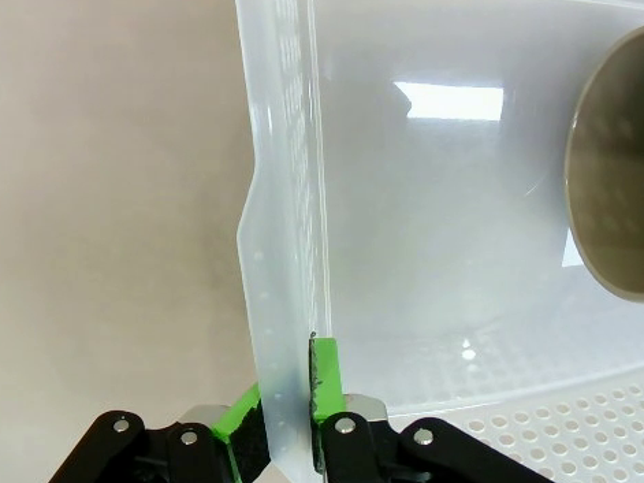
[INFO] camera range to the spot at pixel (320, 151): 181 millimetres.
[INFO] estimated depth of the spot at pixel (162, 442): 101 millimetres.
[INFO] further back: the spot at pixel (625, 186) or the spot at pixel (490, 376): The spot at pixel (490, 376).
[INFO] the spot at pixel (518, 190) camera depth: 193 millimetres.
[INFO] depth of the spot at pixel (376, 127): 180 millimetres.
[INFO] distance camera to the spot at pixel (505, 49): 160 millimetres.
